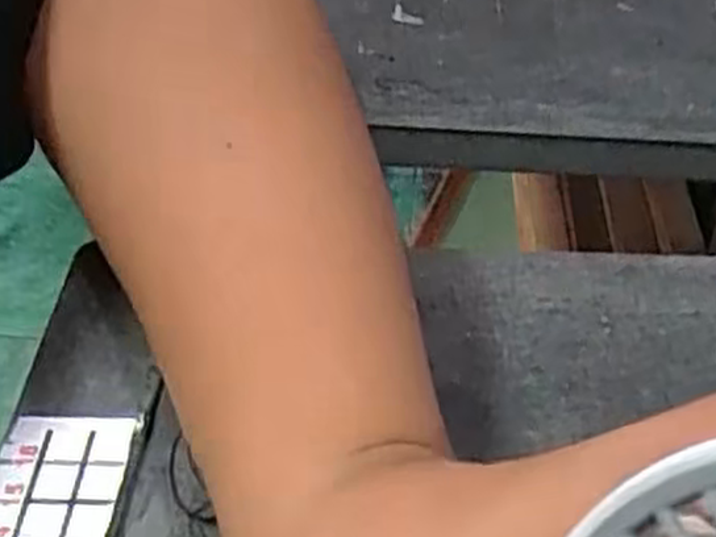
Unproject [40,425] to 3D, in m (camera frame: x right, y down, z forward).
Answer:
(-0.075, 0.037, 0.247)

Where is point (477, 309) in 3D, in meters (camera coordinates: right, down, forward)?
(0.034, 0.012, 0.275)

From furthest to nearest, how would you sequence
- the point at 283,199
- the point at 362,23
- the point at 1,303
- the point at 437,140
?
the point at 1,303
the point at 362,23
the point at 437,140
the point at 283,199

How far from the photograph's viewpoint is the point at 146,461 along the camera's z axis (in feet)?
0.78

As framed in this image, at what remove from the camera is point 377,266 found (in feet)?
0.84

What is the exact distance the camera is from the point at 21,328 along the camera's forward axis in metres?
1.39

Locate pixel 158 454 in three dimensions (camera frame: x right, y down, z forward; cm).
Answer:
(-4.5, 4.3, 23.7)

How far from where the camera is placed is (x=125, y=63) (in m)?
0.25

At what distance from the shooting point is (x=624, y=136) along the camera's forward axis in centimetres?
32.7

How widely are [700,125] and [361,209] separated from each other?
15.2 centimetres

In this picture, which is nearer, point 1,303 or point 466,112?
point 466,112

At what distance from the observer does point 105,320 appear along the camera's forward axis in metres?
0.27

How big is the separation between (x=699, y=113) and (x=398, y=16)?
0.12 metres

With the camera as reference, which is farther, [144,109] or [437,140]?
[437,140]

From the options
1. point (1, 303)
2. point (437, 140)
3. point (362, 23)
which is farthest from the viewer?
point (1, 303)

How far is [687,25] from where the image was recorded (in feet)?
1.24

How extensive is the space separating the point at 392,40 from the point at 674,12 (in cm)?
12.2

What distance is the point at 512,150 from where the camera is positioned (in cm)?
33.1

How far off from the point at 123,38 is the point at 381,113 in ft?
0.34

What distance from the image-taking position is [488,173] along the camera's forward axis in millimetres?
336

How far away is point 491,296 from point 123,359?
0.327 ft
